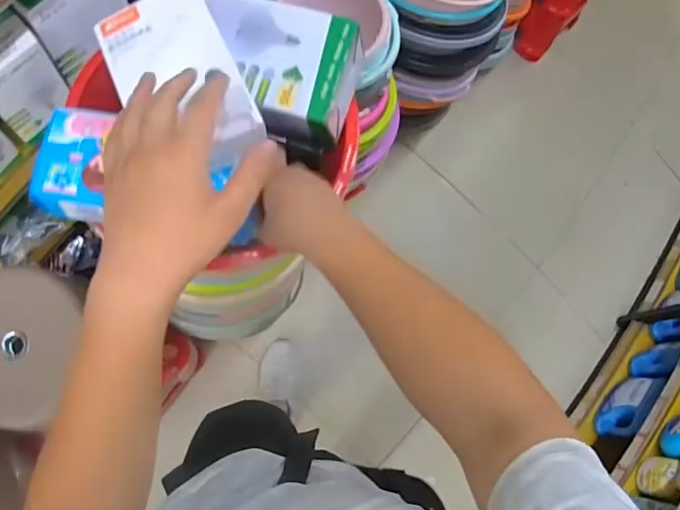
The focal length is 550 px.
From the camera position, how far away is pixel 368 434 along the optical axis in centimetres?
134.5

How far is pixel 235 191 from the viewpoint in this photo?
0.360 meters

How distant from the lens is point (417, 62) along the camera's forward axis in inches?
48.22

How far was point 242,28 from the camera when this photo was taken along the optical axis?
1.797 feet

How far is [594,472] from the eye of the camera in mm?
308

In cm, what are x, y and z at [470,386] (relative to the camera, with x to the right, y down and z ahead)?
(9.5, 9.1, 37.7)

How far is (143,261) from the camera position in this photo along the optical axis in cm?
32.7

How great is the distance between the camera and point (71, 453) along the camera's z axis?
314 millimetres

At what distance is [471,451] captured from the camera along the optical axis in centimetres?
37.7

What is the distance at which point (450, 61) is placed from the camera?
1.244 m

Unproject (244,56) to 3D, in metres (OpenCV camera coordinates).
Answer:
(-0.093, -0.211, 0.547)
